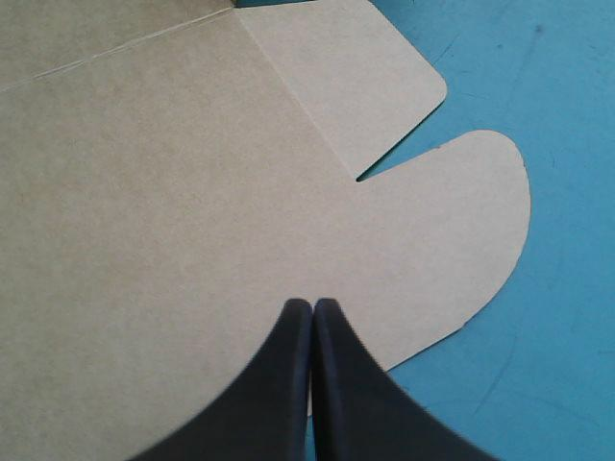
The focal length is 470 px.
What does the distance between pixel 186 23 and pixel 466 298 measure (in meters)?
0.271

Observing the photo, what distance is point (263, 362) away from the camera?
87 mm

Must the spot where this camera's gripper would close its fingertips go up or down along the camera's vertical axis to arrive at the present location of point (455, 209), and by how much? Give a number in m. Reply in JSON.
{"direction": "up", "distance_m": 0.031}

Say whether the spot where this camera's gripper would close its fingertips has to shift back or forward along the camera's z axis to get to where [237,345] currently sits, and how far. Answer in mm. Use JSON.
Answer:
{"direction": "forward", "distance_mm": 117}

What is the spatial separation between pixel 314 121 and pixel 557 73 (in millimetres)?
174

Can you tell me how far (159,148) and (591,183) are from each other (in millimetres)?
265

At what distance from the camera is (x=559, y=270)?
0.262 m

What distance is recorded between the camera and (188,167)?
0.291 metres

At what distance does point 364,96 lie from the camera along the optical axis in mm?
321

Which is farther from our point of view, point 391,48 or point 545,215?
point 391,48

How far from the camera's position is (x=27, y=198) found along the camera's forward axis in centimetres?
27.8

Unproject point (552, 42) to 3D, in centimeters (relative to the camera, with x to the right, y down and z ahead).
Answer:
(17.8, -12.0, 34.7)

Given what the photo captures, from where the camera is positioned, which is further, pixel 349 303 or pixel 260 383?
pixel 349 303

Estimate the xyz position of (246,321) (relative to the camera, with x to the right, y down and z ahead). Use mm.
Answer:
(-31, 58, 245)

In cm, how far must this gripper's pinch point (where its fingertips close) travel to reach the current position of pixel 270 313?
12.8

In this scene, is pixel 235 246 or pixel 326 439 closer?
pixel 326 439

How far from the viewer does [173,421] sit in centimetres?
22.2

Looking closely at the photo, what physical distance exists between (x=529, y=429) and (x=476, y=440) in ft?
0.087

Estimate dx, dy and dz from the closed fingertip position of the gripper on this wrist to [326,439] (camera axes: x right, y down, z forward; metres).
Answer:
(0.002, 0.004, -0.048)

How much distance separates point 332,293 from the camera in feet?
0.830

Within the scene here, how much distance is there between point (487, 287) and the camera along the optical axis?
25.6 cm

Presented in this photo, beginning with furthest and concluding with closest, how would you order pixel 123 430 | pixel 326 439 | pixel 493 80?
1. pixel 493 80
2. pixel 123 430
3. pixel 326 439

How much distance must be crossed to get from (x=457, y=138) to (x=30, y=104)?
27.7 centimetres

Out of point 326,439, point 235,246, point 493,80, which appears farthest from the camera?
point 493,80

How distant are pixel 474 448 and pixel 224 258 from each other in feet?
0.688

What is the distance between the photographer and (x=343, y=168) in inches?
11.50

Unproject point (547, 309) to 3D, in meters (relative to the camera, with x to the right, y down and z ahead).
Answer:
(0.126, 0.053, 0.251)
